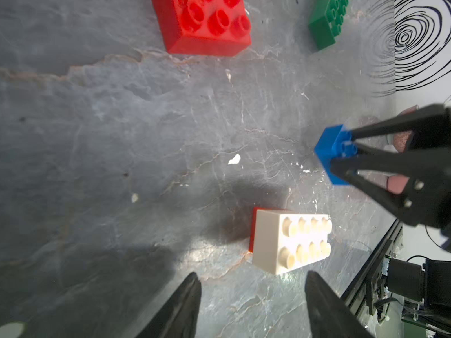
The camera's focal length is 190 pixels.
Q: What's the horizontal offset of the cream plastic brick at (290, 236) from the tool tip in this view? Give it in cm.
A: Close to 2.3 centimetres right.
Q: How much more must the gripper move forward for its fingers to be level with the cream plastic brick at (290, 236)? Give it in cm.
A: 1.9 centimetres more.
